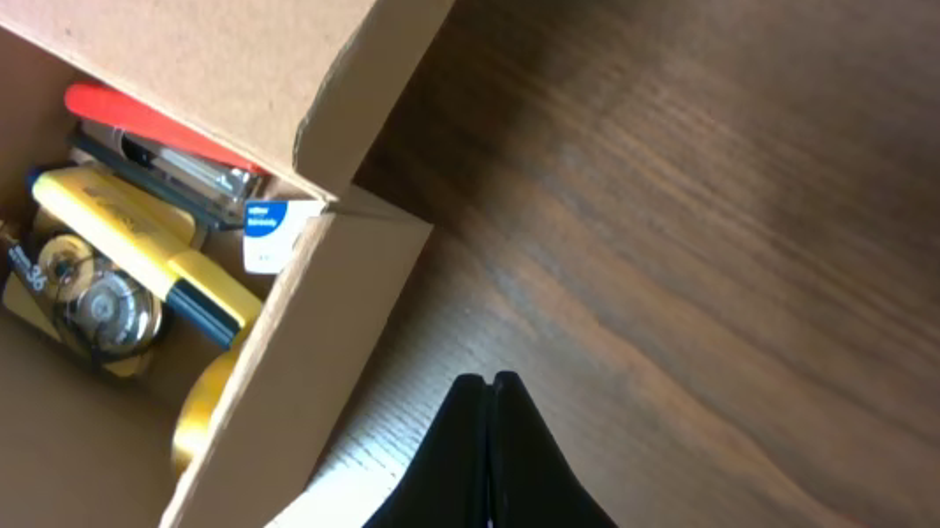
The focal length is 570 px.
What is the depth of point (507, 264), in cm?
23.6
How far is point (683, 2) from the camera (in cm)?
22.9
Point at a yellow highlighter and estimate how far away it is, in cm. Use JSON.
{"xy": [76, 194], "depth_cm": 23.7}
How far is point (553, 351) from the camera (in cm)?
23.0
